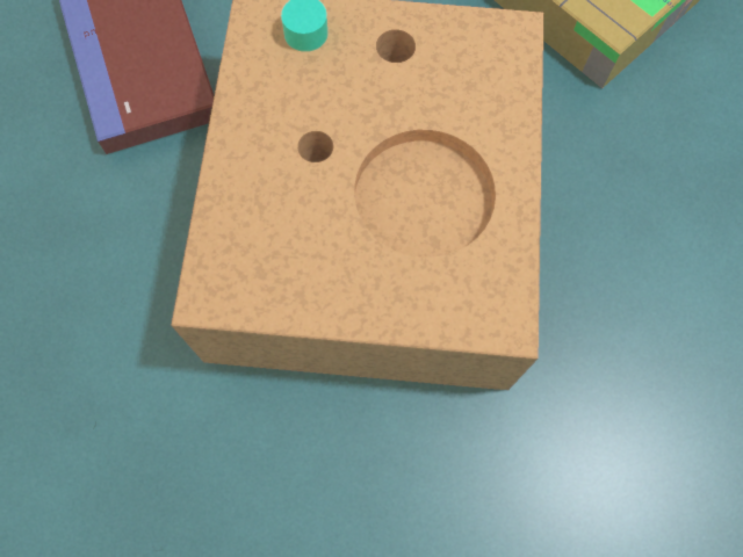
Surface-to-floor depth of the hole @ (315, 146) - 1.9 cm
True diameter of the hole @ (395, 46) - 1.4 cm
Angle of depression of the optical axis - 70 deg
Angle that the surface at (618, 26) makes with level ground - 0 deg
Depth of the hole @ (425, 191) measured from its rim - 0.7 cm
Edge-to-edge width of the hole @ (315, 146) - 1.2 cm
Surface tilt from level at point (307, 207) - 0 deg
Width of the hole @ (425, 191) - 4.6 cm
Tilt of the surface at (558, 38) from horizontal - 90 deg
